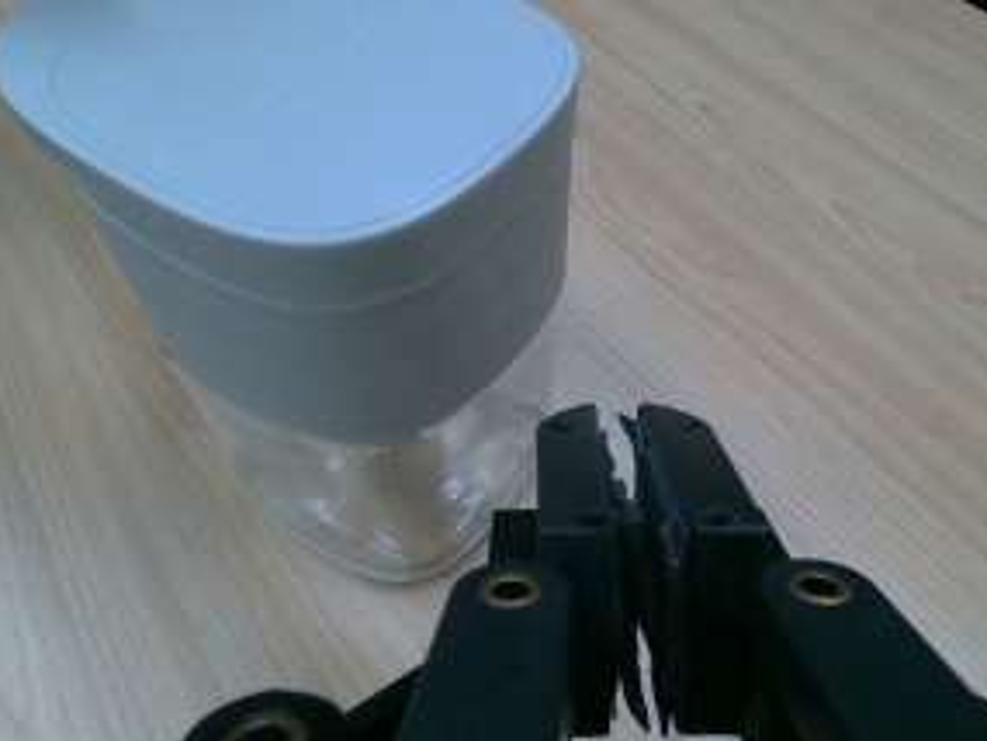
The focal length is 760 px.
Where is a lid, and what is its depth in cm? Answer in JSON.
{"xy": [296, 119], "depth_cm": 11.3}
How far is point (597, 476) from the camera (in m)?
0.086
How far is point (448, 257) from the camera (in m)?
0.112
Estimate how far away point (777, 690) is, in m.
0.066
